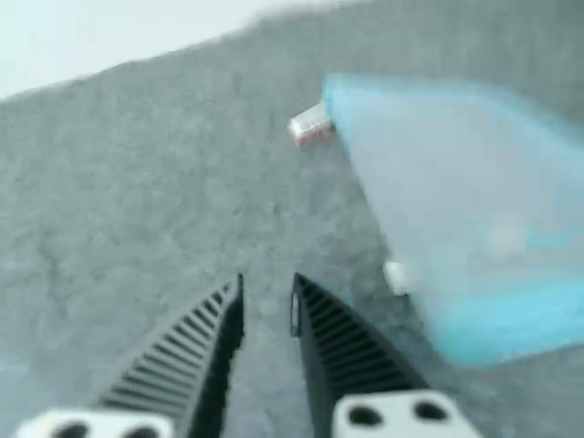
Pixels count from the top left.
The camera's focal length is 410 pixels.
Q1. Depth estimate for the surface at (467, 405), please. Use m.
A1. Roughly 0.199 m from the viewpoint.

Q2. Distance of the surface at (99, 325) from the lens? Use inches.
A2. It's roughly 10.1 in from the lens.

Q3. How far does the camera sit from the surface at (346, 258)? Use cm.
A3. It's 24.9 cm away.

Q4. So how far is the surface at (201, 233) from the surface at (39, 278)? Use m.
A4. Close to 0.114 m.

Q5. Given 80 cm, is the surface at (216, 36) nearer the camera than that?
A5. Yes.

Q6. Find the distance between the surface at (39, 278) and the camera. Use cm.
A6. That's 28.0 cm.

